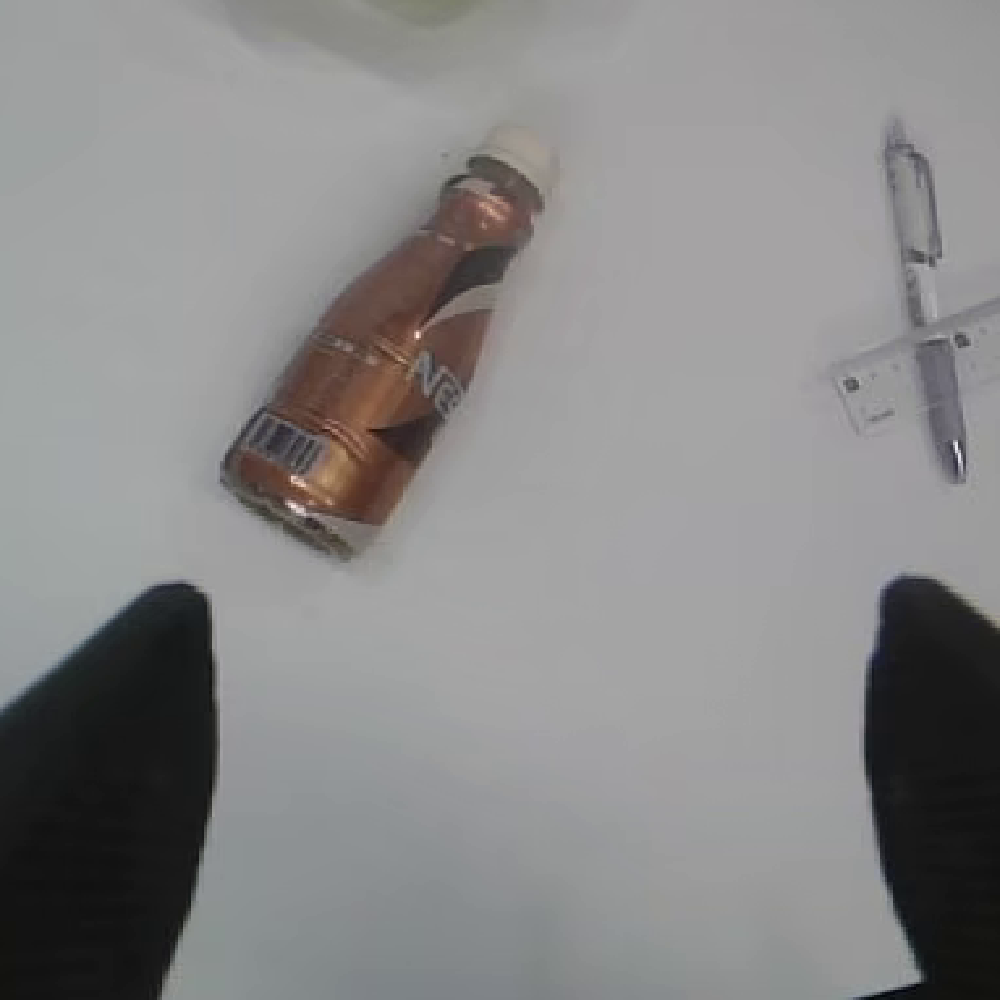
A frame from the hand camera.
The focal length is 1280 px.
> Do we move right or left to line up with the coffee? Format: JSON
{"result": "left"}
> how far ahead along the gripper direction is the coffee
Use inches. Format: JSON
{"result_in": 11.4}
